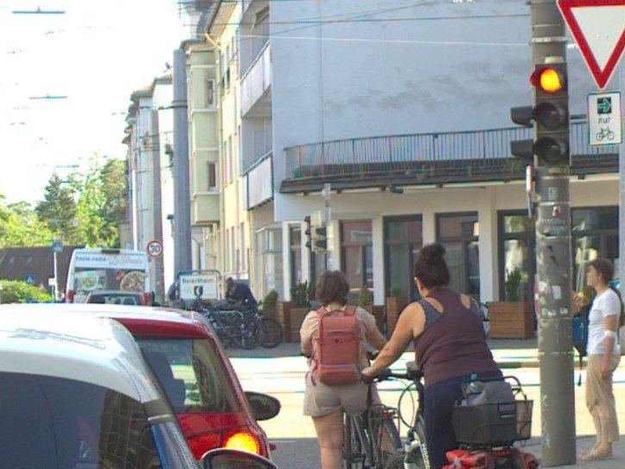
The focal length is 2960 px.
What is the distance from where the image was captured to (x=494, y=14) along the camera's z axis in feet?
244

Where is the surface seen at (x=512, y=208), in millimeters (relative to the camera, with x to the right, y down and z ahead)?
(4743, -610, 70525)

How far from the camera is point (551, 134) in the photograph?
7445cm

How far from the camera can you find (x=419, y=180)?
226 ft

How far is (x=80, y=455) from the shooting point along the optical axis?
5835mm

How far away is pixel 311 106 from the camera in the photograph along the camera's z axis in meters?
74.3

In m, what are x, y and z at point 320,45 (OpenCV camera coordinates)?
(0.20, -4.70, 74.28)

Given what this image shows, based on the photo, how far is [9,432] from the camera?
5760 mm

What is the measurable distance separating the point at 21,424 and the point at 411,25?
225 ft

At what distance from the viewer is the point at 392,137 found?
243ft

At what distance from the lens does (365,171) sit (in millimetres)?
73925

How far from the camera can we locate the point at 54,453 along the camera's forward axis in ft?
18.8

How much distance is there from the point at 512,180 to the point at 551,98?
7.84 m

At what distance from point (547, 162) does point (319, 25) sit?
1034cm

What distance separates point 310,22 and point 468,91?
4.29 m

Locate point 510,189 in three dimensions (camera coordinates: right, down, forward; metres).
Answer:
(4.71, -1.05, 70.55)
